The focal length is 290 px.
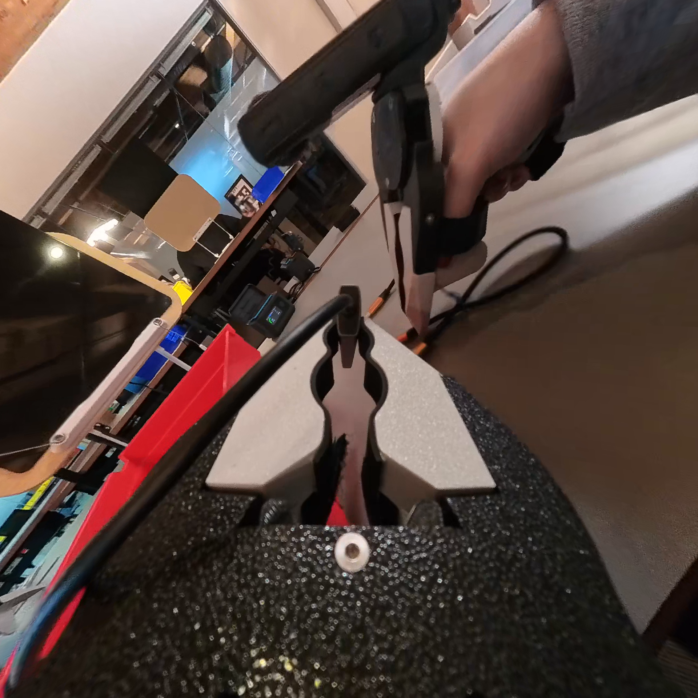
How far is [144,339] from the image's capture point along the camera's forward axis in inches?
17.24

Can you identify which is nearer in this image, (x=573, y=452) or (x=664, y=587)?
(x=664, y=587)

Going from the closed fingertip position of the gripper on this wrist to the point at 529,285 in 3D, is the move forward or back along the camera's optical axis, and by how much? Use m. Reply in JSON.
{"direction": "forward", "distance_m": 0.043}

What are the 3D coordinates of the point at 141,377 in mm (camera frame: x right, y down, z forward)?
(-1235, 170, 1747)

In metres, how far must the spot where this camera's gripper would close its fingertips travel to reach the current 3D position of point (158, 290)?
0.477

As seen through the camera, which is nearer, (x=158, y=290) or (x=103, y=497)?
(x=103, y=497)

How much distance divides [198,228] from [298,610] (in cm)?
187.3

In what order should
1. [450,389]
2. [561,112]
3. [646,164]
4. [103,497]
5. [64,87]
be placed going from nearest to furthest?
1. [450,389]
2. [561,112]
3. [646,164]
4. [103,497]
5. [64,87]

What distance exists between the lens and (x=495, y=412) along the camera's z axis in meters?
0.162

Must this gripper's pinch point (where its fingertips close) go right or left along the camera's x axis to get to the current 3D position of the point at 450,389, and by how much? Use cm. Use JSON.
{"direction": "right", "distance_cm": 3.1}

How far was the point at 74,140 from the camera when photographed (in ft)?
9.301

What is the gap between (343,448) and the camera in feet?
0.754

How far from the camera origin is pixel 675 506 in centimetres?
9.8

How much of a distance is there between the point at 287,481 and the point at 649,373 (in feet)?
0.502

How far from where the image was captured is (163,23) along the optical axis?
9.385 feet

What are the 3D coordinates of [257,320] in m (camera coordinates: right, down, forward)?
(-0.162, -0.050, 0.520)

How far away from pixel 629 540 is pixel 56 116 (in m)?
4.482

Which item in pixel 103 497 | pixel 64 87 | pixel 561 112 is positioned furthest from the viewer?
pixel 64 87

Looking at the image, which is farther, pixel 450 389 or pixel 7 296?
pixel 7 296

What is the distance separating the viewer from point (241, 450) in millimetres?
71

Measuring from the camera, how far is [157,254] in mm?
3400

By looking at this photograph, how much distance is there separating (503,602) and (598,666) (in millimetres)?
12

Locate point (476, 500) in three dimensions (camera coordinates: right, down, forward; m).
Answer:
(0.027, 0.032, 0.062)

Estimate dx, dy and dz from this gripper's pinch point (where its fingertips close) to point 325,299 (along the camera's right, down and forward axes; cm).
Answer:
(-3.9, -6.6, 32.6)

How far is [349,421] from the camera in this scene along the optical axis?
249 mm

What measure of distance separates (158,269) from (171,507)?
4127 millimetres

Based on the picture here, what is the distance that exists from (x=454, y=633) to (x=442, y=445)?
0.119 ft
